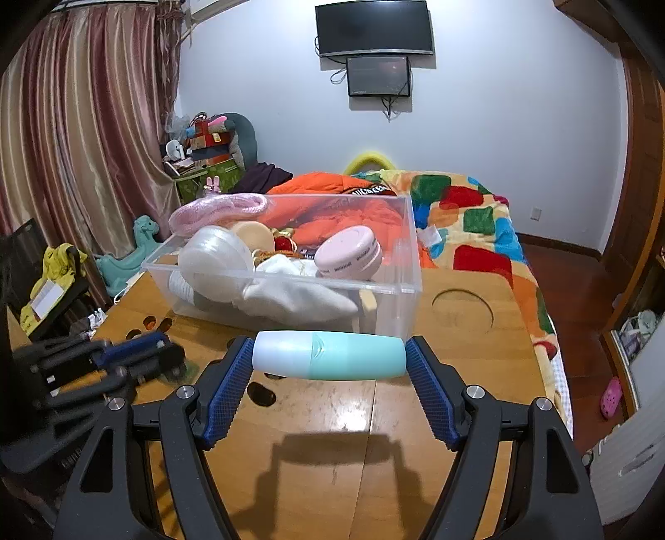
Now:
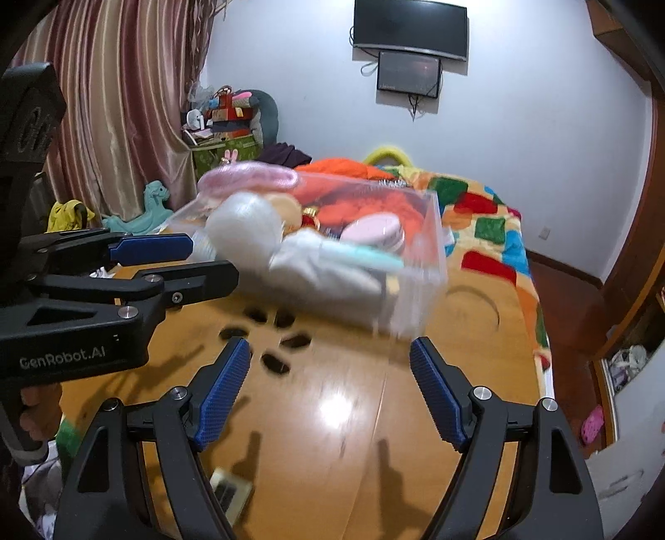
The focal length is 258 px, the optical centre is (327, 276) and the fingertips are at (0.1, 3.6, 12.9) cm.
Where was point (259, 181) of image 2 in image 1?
[226, 212]
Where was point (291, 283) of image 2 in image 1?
[267, 311]
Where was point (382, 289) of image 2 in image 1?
[358, 306]
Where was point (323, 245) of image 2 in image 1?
[294, 269]
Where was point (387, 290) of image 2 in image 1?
[364, 307]
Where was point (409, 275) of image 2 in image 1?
[383, 289]
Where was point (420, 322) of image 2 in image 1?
[405, 333]
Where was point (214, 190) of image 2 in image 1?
[184, 226]
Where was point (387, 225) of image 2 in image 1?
[360, 239]
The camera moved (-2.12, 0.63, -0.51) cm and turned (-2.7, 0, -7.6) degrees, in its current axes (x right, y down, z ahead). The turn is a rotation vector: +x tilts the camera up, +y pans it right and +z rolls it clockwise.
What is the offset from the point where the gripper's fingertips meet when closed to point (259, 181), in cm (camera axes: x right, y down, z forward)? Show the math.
Match in image 1: (226, 212)
Lens distortion: too large to triangulate
Estimated depth ~ 23.4 cm
Right of the camera ~ -6.6 cm
Down from the camera ~ -9.2 cm
From the fingertips = (right, down, depth) - fingertips = (-6.6, -9.2, 23.4) - (0.1, 3.6, 12.9) = (-6.7, -12.8, 10.5) cm
Between the fingers? no
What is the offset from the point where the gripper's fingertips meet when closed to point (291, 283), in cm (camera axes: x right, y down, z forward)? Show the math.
Match in image 1: (267, 311)
Lens distortion: small
With the camera's turn undone = (267, 311) rotated by (2.7, 0, 7.6) degrees = (264, 291)
Parallax in x = 264 - 291 = -27 px
Pixels from centre = 264 - 327 = -63 px
Depth = (focal length * move right - pixels from centre * move ahead) / parallax = (258 * (-2.12) - (-63) * (-0.51)) / (-27) = (-546.96 - 32.13) / (-27) = -579.09 / (-27) = 21.4 cm
Right of the camera = (x - centre x) * depth / focal length = (291 - 327) * 21.4 / 258 = -3.0 cm
Down from the camera = (y - centre y) * depth / focal length = (283 - 276) * 21.4 / 258 = 0.6 cm
From the fingertips = (right, down, depth) - fingertips = (-3.0, 0.6, 21.4) - (0.1, 3.6, 12.9) = (-3.1, -3.0, 8.5) cm
Between the fingers? no
